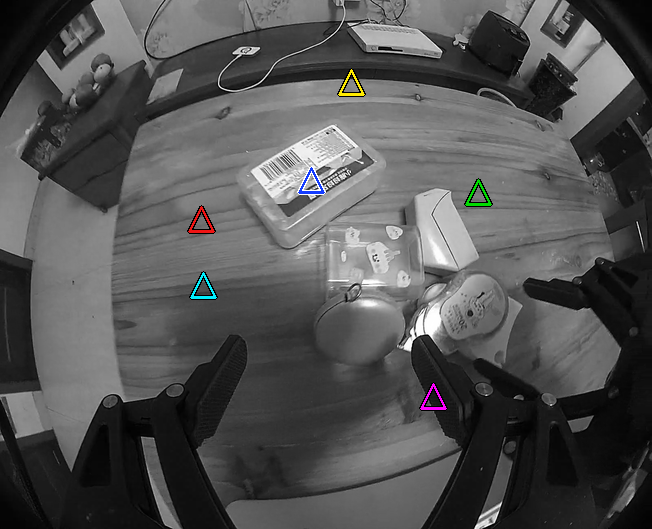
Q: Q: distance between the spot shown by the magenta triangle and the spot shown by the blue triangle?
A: Around 132mm.
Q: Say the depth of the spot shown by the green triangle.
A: Around 189mm.
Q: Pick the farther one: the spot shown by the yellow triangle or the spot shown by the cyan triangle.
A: The spot shown by the yellow triangle.
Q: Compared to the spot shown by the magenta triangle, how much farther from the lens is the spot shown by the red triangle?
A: Around 90mm.
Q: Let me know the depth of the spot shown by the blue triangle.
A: Around 146mm.
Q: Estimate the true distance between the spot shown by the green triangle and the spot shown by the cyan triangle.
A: Around 241mm.
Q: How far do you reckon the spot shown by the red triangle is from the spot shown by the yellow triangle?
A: Around 204mm.
